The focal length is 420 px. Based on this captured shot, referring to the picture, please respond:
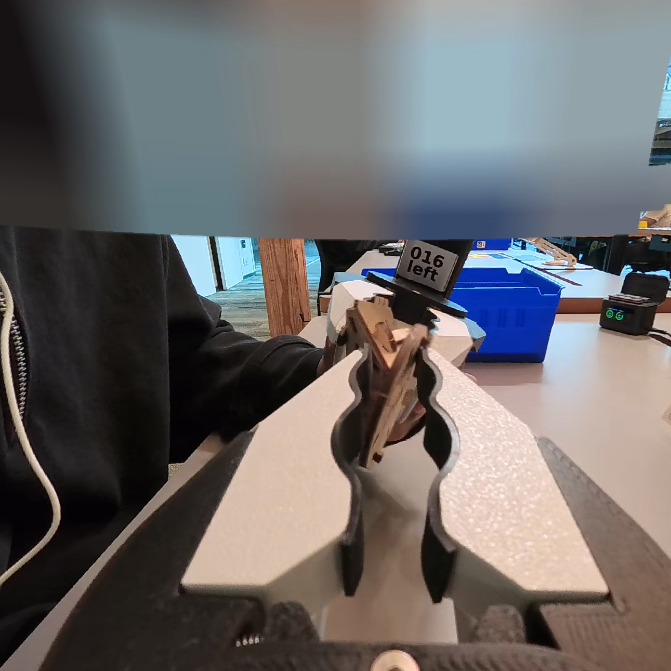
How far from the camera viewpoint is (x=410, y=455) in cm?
34.0

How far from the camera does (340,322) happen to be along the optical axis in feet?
0.576

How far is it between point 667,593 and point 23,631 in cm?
28.8

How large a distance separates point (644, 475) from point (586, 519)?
0.976 ft

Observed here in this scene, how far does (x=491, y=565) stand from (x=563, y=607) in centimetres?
1.1

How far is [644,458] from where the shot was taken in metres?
0.300

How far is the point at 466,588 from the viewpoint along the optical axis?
64mm

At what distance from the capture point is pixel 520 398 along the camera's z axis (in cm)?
42.6

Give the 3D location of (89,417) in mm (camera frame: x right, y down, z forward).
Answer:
(-147, 54, 279)

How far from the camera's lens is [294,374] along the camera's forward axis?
0.373 meters

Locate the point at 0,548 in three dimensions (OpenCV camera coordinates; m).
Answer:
(-0.156, 0.104, 0.214)

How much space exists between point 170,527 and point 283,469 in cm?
2.1

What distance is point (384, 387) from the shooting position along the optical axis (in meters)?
0.139

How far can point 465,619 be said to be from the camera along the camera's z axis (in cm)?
17.7

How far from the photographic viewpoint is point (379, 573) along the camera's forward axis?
0.724 feet

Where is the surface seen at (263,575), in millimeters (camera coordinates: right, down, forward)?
(-11, 38, 63)
